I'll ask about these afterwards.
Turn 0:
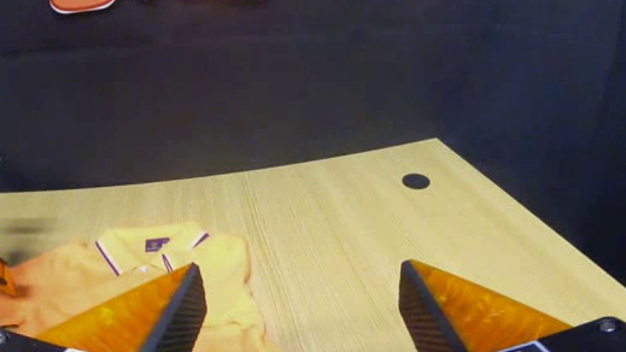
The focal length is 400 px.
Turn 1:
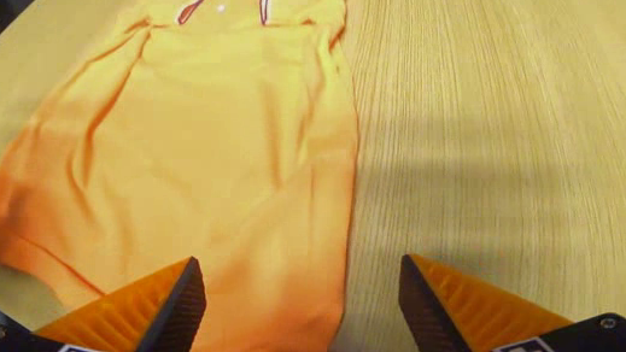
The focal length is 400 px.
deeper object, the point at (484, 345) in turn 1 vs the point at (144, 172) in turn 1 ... The point at (144, 172) in turn 1.
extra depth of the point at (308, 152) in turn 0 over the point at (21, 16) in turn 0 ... 31.9 cm.
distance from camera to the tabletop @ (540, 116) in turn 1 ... 24.3 cm.
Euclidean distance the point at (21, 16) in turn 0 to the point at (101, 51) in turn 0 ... 15.6 cm.
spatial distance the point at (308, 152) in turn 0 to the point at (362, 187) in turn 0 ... 13.5 cm.
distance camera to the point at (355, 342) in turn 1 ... 18.8 cm.
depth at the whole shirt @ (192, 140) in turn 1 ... 26.7 cm.
